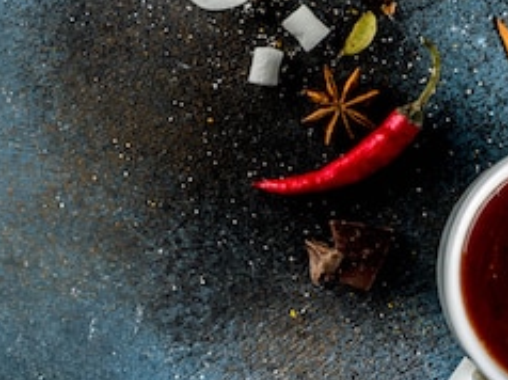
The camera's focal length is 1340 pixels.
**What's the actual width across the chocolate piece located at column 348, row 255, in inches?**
~0.9 in

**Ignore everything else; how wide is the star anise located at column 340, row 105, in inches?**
~1.1 in

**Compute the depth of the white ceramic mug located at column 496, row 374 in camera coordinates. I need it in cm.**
~40.0 cm

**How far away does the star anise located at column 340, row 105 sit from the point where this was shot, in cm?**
~44.7 cm

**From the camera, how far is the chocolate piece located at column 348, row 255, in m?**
~0.442 m

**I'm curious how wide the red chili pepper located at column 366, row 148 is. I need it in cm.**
~1.2 cm

